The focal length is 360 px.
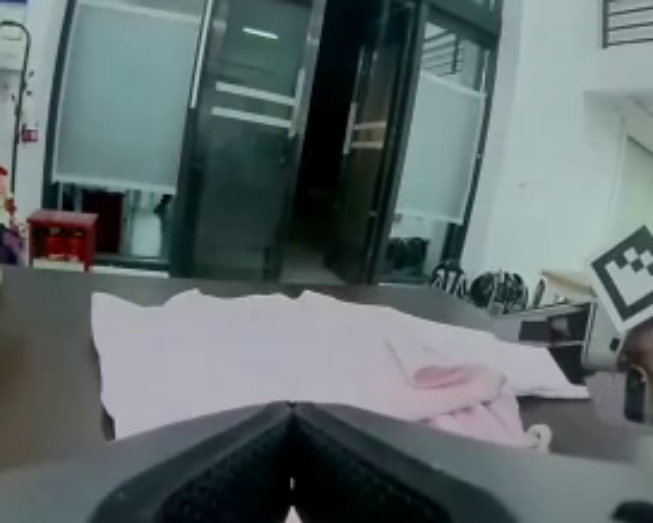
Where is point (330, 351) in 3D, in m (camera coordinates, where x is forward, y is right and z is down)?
(0.436, 0.005, 0.108)

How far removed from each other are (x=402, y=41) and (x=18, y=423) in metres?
3.211

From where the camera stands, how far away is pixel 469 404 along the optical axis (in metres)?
0.353

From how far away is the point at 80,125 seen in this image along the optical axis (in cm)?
196.9

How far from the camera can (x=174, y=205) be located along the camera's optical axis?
90.37 inches

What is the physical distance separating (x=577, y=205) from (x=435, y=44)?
234.1 cm

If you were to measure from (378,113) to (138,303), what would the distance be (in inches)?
114.29

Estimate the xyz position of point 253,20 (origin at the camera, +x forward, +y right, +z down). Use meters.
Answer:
(2.157, -0.480, -1.673)

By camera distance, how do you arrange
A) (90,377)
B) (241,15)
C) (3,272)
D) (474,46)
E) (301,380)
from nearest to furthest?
1. (90,377)
2. (301,380)
3. (3,272)
4. (241,15)
5. (474,46)

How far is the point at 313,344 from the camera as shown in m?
0.449

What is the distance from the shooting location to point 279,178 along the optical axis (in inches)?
101.50

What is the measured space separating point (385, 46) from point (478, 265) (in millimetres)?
2103

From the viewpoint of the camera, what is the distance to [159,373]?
31.2cm

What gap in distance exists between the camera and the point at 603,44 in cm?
309.6

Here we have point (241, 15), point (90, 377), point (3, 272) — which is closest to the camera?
point (90, 377)

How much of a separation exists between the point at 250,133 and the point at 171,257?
3.444 feet

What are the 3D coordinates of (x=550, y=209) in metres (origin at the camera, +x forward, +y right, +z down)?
(3.436, 2.296, -0.482)

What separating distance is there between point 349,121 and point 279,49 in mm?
1095

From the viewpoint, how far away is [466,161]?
10.681ft

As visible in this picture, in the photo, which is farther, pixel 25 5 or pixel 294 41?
pixel 294 41

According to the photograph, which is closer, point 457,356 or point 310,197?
point 457,356

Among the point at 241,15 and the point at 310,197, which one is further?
the point at 310,197

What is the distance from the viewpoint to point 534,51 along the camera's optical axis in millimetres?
2811
